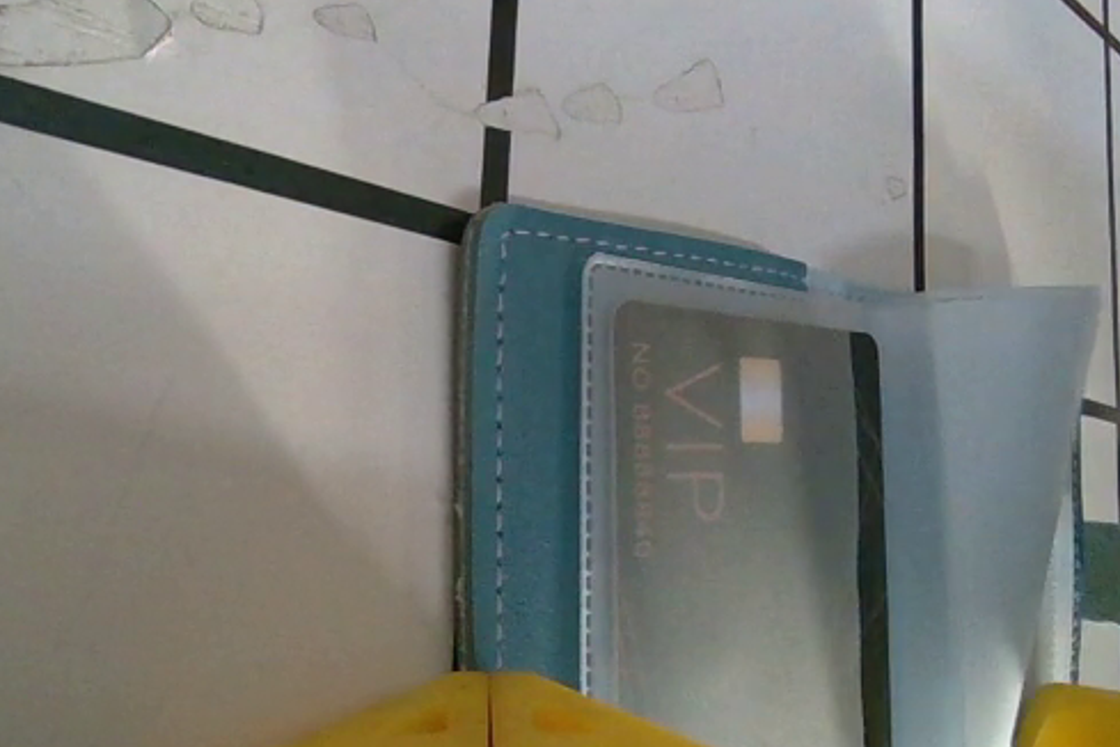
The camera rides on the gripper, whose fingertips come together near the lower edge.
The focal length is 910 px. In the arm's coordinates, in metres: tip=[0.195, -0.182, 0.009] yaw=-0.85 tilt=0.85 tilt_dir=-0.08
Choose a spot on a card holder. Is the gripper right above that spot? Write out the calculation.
Card holder: pixel (525, 434)
Going straight down, the gripper lands at: (454, 715)
Error right in the image ≈ 0.005 m
Error up in the image ≈ 0.030 m
Image right, in the arm's axes = (cos(yaw), sin(yaw)) = (cos(-0.85), sin(-0.85)) = (0.660, -0.751)
Image up, in the arm's axes = (-sin(yaw), cos(yaw)) = (0.751, 0.660)
Move = error right × image right + error up × image up = 0.005 × (0.660, -0.751) + 0.030 × (0.751, 0.660) = (0.026, 0.016) m
New position = tip + move = (0.195, -0.182) + (0.026, 0.016) = (0.221, -0.166) m
Distance to move = √(0.026² + 0.016²) = 0.031 m
Lined up (within 0.02 m)? 0.031 ≥ 0.02, so no
